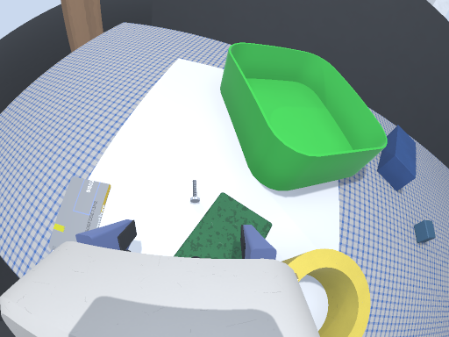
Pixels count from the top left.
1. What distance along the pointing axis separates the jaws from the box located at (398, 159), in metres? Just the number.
0.119
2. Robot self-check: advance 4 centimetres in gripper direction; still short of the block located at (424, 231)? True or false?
true
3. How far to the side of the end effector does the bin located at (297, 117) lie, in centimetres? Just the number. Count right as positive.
14.1
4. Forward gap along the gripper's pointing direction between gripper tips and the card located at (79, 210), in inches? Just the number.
1.1
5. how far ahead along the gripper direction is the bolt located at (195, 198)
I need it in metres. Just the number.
0.058
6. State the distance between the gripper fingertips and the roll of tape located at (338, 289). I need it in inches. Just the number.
6.3
